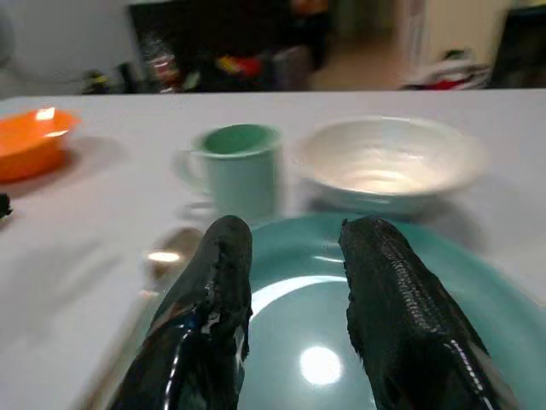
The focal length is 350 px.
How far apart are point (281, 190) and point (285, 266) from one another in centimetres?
13.0

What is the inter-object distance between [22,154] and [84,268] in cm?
23.5

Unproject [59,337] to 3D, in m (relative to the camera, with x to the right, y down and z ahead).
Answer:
(-0.150, 0.096, 0.246)

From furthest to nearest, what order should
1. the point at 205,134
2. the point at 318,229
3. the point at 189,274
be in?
the point at 205,134 > the point at 318,229 > the point at 189,274

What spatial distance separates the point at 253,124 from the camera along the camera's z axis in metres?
0.346

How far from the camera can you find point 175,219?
0.350m

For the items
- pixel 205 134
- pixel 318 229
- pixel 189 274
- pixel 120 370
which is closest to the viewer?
pixel 189 274

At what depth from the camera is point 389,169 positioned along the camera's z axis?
1.160ft

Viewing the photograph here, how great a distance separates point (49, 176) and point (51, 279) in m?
0.229

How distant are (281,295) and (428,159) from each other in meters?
0.204

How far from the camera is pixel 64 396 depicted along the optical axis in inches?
8.17

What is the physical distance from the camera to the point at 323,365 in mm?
201

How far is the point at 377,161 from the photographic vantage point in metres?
0.361

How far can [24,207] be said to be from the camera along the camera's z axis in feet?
1.342

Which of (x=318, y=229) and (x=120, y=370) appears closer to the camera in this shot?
(x=120, y=370)

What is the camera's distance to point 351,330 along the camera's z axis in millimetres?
88

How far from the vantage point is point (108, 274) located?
0.295 m

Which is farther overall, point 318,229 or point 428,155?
point 428,155

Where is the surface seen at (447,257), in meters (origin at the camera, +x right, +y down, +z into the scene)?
(0.119, 0.037, 0.232)

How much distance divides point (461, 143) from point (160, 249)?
28.2cm

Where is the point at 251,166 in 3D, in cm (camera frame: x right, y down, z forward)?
(-1.7, -3.0, 29.4)

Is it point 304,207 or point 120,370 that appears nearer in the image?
point 120,370

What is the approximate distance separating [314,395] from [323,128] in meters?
0.249
